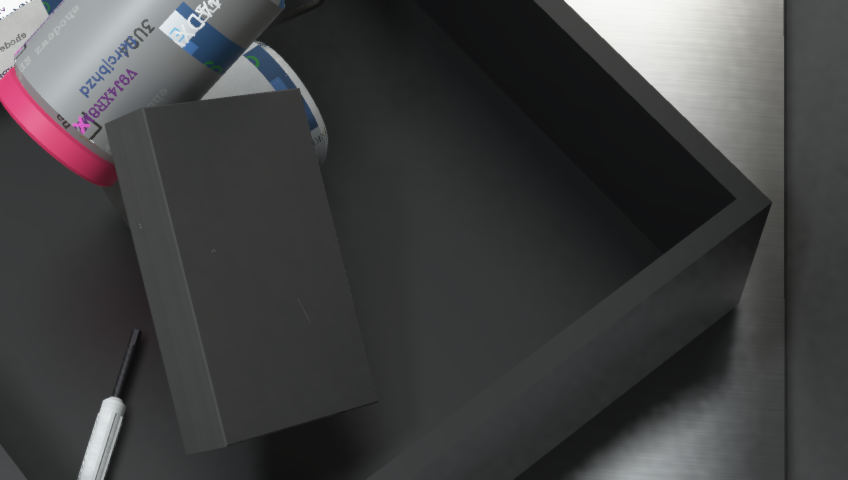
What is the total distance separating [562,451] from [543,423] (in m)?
0.055

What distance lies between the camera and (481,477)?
100.2 centimetres

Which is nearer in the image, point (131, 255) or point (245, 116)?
point (245, 116)

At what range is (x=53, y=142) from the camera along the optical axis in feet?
3.200

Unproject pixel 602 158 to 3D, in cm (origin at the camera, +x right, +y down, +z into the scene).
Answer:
(10.3, -4.7, 110.2)

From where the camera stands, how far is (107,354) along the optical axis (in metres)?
1.080

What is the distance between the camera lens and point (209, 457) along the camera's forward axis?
1.051m

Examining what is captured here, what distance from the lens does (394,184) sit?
1133 mm

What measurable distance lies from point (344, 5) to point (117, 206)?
202 millimetres

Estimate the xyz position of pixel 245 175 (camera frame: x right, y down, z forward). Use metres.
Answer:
(-0.092, -0.033, 0.985)

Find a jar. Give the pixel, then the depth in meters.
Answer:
[121, 68], 0.966 meters

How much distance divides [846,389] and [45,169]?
19.71 inches

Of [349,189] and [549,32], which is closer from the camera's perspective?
[549,32]

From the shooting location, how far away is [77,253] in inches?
43.74

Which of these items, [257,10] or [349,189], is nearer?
[257,10]

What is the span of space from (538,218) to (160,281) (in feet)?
0.852

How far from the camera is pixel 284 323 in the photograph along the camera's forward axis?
0.983m

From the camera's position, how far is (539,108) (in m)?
1.134
